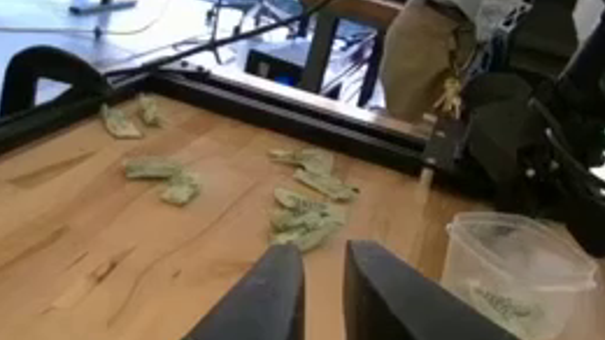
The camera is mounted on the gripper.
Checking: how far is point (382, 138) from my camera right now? 0.811 metres
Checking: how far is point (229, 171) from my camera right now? 0.658 metres
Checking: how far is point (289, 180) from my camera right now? 0.676 metres
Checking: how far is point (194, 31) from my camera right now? 3.948 metres
